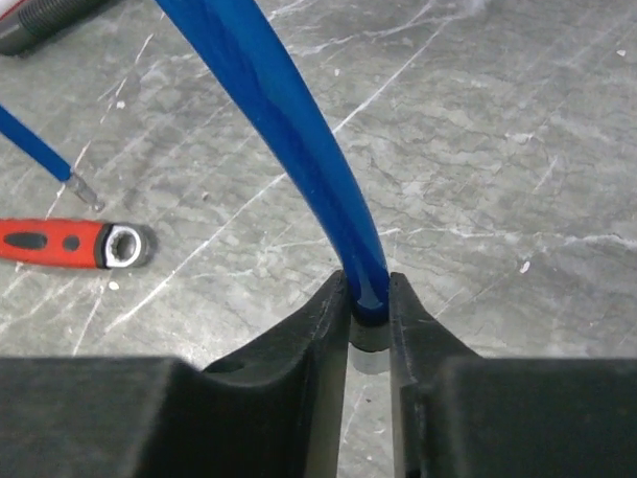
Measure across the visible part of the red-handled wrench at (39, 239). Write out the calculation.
Actual size ~ 3.3 cm
Endpoints: (37, 264), (42, 219)
Size in the image = sqrt((42 - 37)**2 + (264 - 219)**2) = 45 px
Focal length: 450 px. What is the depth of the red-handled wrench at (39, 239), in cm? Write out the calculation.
Distance from the camera = focal length * actual size / size in the image = 450 * 3.3 / 45 = 33.0 cm
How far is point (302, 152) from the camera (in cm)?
9.2
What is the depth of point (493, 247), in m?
0.287
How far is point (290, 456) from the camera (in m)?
0.064
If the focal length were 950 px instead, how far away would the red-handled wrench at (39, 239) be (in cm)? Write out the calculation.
Distance from the camera = focal length * actual size / size in the image = 950 * 3.3 / 45 = 69.7 cm
